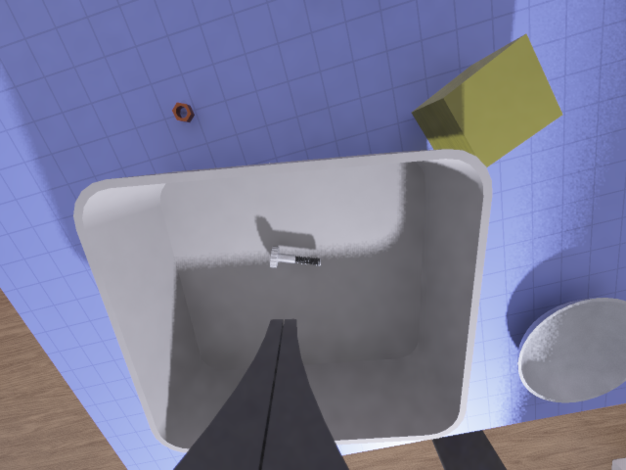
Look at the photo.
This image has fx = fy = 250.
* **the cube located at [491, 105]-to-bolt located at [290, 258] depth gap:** 7.0 cm
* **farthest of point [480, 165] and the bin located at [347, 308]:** the bin located at [347, 308]
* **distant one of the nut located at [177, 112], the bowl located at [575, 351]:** the bowl
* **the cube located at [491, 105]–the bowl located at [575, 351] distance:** 28.3 cm
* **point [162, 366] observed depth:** 20.9 cm
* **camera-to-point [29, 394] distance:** 149.8 cm
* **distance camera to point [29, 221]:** 23.1 cm
